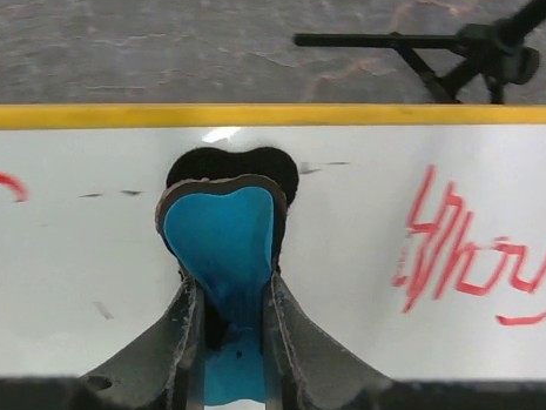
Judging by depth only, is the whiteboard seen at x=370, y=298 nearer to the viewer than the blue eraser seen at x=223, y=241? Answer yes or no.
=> No
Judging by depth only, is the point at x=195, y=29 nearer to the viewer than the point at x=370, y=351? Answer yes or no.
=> No
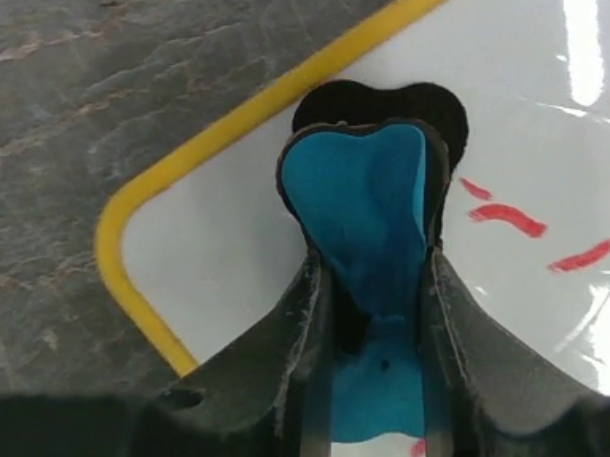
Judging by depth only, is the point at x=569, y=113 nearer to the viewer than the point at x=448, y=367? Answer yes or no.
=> No
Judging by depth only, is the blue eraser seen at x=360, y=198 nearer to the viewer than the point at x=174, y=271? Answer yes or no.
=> Yes
